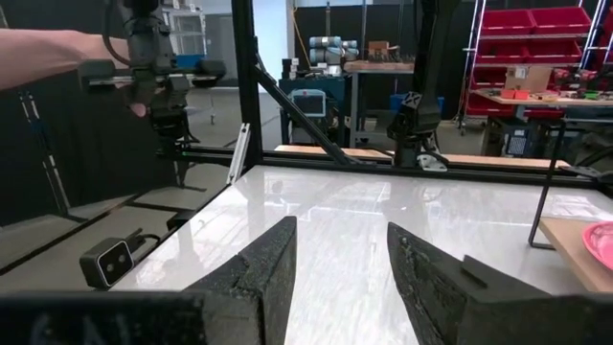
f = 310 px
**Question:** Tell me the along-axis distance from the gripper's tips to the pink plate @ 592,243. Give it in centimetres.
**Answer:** 18.7 cm

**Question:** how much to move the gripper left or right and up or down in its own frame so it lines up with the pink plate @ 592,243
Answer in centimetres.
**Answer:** right 29.3 cm / down 12.9 cm

